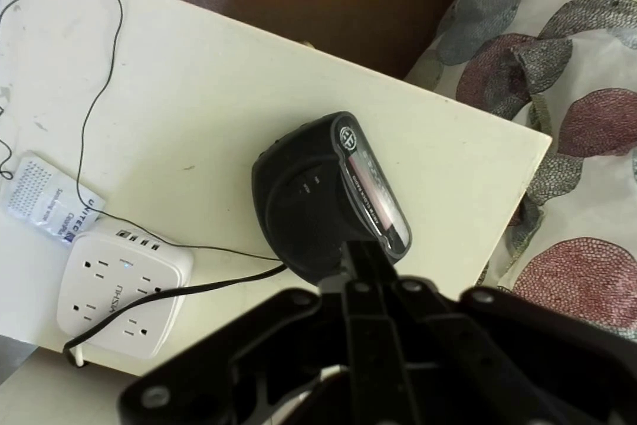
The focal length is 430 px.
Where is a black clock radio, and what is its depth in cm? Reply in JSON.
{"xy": [324, 201], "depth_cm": 32.7}
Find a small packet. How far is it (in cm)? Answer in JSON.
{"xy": [44, 202], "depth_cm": 38.6}
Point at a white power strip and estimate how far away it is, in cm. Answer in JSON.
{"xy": [125, 266], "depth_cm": 36.2}
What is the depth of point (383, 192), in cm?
35.2
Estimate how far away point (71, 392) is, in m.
0.446
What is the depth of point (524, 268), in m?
0.488
